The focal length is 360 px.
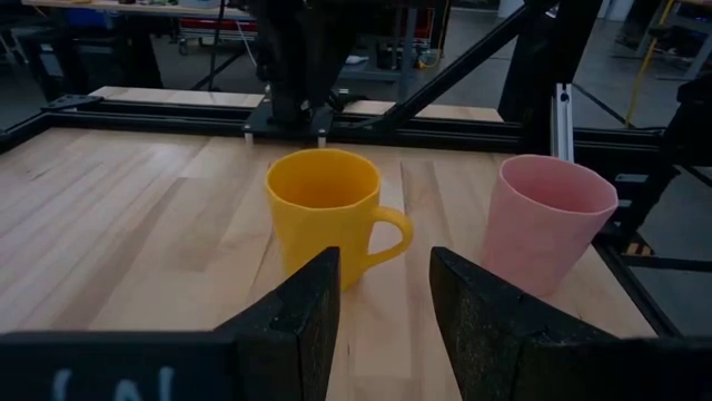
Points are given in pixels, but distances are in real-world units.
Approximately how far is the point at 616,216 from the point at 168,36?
4.182m

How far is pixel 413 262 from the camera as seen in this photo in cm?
34.5

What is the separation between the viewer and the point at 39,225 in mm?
361

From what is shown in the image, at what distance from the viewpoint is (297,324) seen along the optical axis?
0.062m

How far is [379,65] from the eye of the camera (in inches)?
124.35

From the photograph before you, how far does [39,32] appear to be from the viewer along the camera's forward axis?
7.310ft

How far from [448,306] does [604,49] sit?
228.44 inches

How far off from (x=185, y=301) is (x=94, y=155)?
318mm

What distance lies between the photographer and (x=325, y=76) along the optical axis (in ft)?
0.923

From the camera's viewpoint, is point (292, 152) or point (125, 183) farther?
point (292, 152)

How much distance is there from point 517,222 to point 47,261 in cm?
41.1

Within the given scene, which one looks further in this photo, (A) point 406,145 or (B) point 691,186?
(B) point 691,186

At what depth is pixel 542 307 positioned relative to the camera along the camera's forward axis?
68mm

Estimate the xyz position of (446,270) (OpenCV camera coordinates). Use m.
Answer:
(0.022, 0.016, 0.090)

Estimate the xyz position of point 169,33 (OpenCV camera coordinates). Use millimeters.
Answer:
(-1830, -1647, 3456)

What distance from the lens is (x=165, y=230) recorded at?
1.194ft

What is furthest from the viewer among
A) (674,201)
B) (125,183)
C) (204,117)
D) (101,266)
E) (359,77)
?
(359,77)
